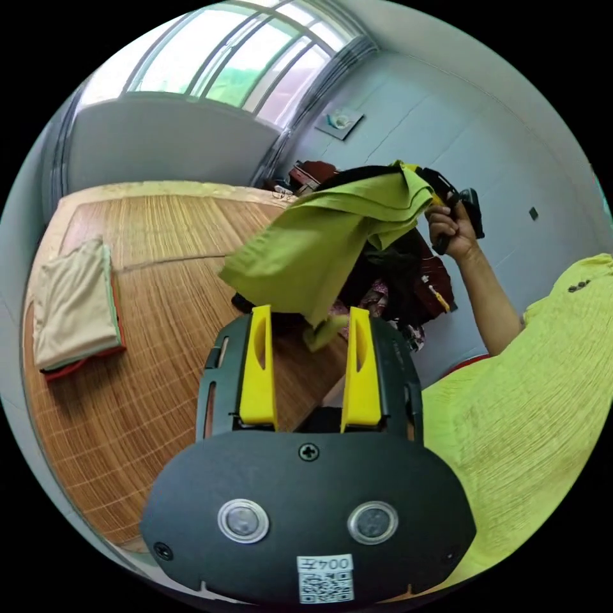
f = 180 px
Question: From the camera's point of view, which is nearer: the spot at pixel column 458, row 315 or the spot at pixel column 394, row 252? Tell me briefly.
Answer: Should be the spot at pixel column 394, row 252.

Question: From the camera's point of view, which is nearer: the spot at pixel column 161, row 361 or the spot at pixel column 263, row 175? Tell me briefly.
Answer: Should be the spot at pixel column 161, row 361.

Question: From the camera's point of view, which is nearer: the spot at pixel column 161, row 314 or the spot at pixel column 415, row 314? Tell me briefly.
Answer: Should be the spot at pixel column 161, row 314.

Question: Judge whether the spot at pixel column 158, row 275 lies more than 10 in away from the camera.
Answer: yes

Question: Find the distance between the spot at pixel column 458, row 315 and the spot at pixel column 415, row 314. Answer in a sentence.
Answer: My estimate is 21.7 in.

